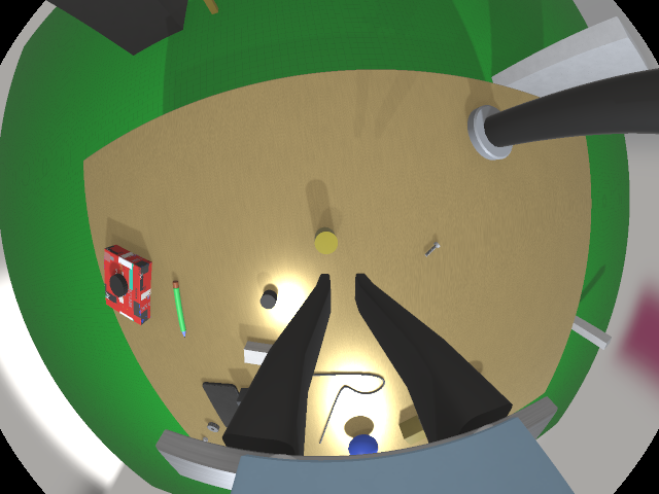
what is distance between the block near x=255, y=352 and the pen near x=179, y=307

14.1 centimetres.

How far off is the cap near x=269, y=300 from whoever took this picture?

30.5 centimetres.

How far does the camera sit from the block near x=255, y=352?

31.6 centimetres.

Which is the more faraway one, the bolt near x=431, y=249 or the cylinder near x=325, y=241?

The bolt.

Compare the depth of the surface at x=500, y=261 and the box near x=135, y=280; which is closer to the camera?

The box near x=135, y=280.

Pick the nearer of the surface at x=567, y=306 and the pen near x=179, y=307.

The pen near x=179, y=307.

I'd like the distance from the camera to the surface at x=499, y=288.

34.7 centimetres.

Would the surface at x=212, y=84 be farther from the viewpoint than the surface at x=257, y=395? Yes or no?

Yes.

